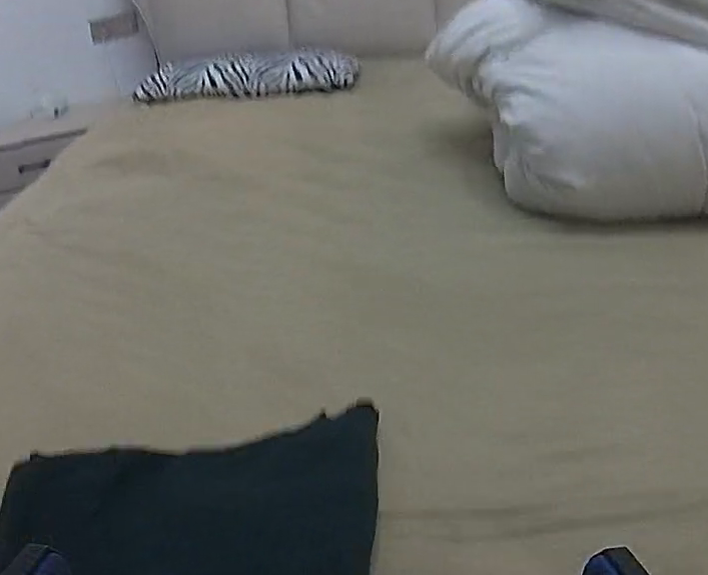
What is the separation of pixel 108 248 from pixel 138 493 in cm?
45.4

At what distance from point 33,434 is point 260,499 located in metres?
0.225

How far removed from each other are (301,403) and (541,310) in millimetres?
253

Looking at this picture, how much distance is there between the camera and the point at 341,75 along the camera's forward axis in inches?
58.37

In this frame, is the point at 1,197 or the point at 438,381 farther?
the point at 1,197

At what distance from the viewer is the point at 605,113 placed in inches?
25.75

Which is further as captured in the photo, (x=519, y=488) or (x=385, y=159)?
(x=385, y=159)

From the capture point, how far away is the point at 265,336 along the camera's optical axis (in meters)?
0.571

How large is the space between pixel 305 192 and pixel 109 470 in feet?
1.768

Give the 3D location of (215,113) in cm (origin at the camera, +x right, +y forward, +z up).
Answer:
(-30.2, 133.8, 39.6)

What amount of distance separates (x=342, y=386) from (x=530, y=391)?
15.2cm

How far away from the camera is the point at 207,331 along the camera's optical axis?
583 millimetres

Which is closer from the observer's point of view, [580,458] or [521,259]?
[580,458]

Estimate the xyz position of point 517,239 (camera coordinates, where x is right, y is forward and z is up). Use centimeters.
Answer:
(19.2, 72.1, 6.0)

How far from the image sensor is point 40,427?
0.478 m

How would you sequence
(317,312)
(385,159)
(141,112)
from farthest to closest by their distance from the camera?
(141,112) → (385,159) → (317,312)

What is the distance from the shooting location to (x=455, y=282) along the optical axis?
25.02 inches

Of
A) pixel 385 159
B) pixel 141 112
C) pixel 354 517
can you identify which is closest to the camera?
pixel 354 517

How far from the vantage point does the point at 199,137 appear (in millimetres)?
1172

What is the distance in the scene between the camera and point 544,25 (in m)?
0.732

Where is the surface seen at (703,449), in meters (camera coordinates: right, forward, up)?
(0.269, 0.412, -0.113)

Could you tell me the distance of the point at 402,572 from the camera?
34.3 cm

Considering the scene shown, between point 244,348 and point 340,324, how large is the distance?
92 mm
